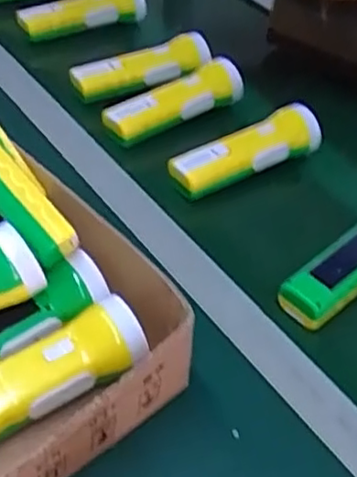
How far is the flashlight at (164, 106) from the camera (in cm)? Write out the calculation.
Edges: (110, 132), (239, 72)
Real size ≈ 15.9 cm
Size in the image = √((239 − 110)² + (132 − 72)²) = 142 px
Focal length ≈ 660 px
Distance from the camera = focal length × real size ÷ size in the image = 660 × 15.9 ÷ 142 = 73.9 cm
